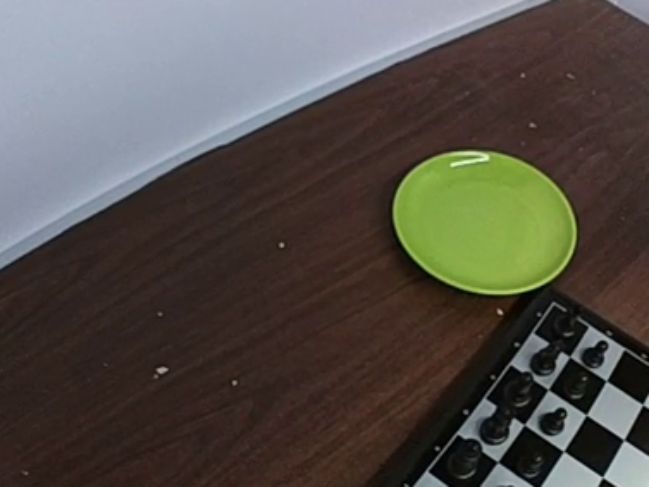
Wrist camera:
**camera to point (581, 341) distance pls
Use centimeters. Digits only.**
37.9

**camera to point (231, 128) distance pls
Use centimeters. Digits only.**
56.4

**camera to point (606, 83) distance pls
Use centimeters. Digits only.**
59.0

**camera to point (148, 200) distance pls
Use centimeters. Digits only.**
50.4

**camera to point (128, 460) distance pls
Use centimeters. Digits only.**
35.9

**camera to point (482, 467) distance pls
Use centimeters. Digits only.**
33.0

